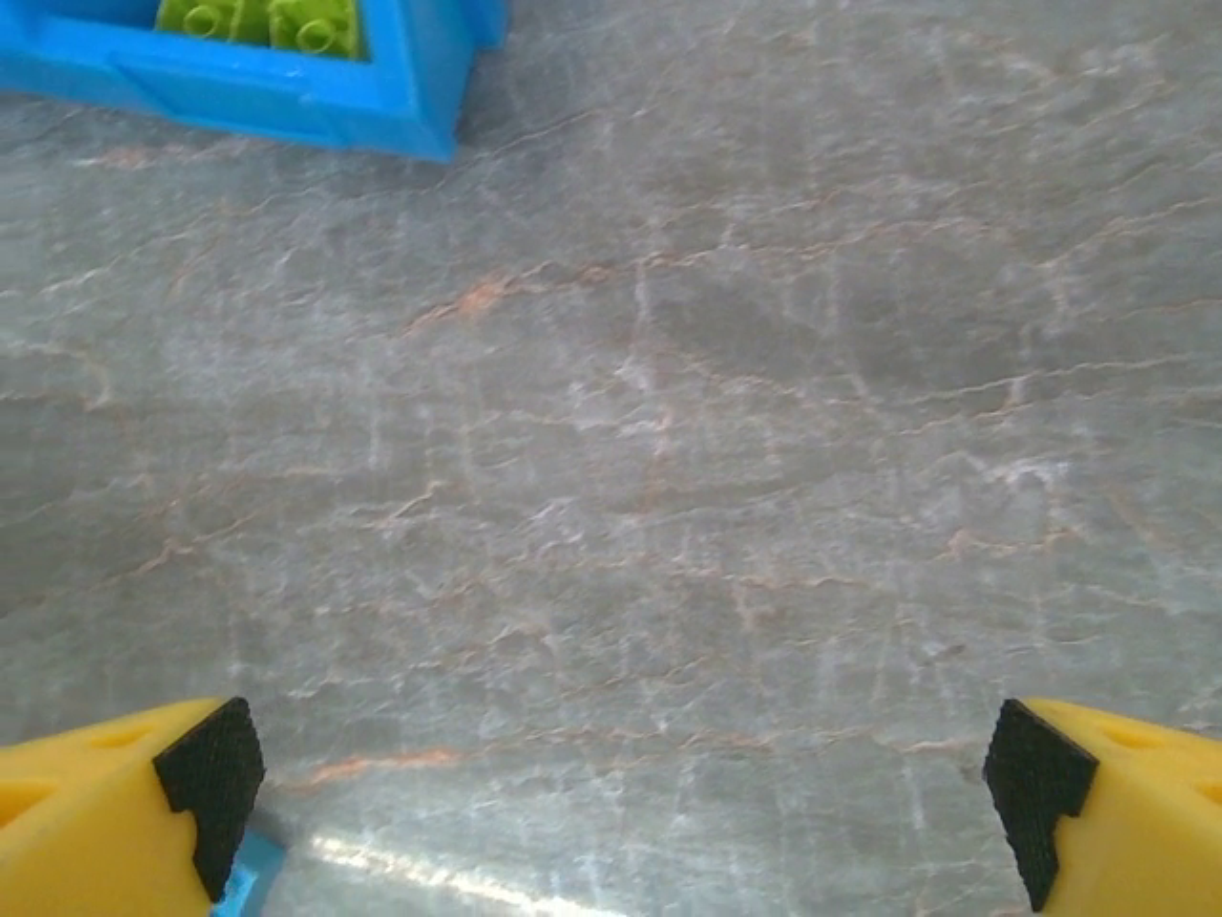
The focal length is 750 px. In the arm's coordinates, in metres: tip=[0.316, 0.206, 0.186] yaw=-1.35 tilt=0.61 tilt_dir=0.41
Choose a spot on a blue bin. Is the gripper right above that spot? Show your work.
Blue bin: pixel (96, 52)
Spot straight below the gripper: (683, 620)
Offset right in the image ≈ -0.191 m
Offset up in the image ≈ 0.190 m
Image right, in the arm's axes = (cos(yaw), sin(yaw)) = (cos(-1.35), sin(-1.35)) = (0.219, -0.976)
Image up, in the arm's axes = (-sin(yaw), cos(yaw)) = (0.976, 0.219)
Move = offset right · image right + offset up · image up = -0.191 · (0.219, -0.976) + 0.190 · (0.976, 0.219) = (0.144, 0.228) m
Target = tip + move = (0.316, 0.206) + (0.144, 0.228) = (0.460, 0.434) m
Distance to move = √(0.144² + 0.228²) = 0.270 m
Lined up (within 0.02 m)? 0.270 ≥ 0.02, so no
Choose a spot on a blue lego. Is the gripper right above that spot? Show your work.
Blue lego: pixel (260, 858)
Spot straight below the gripper: (683, 620)
Offset right in the image ≈ -0.147 m
Offset up in the image ≈ -0.081 m
Image right, in the arm's axes = (cos(yaw), sin(yaw)) = (cos(-1.35), sin(-1.35)) = (0.219, -0.976)
Image up, in the arm's axes = (-sin(yaw), cos(yaw)) = (0.976, 0.219)
Move = offset right · image right + offset up · image up = -0.147 · (0.219, -0.976) + (-0.081) · (0.976, 0.219) = (-0.111, 0.126) m
Target = tip + move = (0.316, 0.206) + (-0.111, 0.126) = (0.205, 0.332) m
Distance to move = √((-0.111)² + 0.126²) = 0.168 m
Lined up (within 0.02 m)? 0.168 ≥ 0.02, so no
